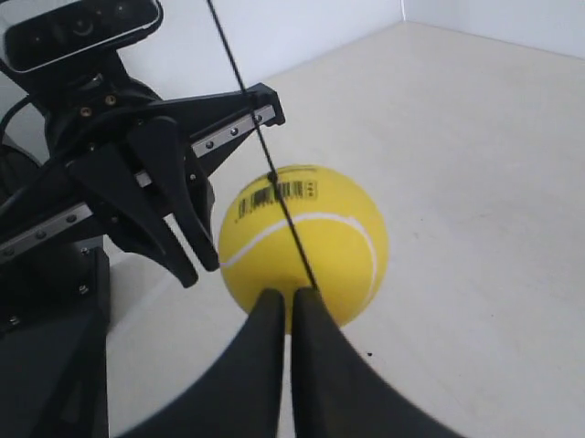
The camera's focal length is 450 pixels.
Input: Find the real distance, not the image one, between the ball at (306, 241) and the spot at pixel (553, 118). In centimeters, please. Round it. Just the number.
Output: 51
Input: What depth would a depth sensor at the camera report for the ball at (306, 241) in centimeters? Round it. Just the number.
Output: 12
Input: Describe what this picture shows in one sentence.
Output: A black mechanical gripper with jointed fingers reaches toward a yellow ball on a plain, pale surface, with a thin dark line crossing in front of the ball.
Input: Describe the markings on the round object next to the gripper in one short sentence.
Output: It has a curved white line and some dark printed marks near the top.
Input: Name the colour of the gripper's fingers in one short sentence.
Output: The gripper's fingers are black.
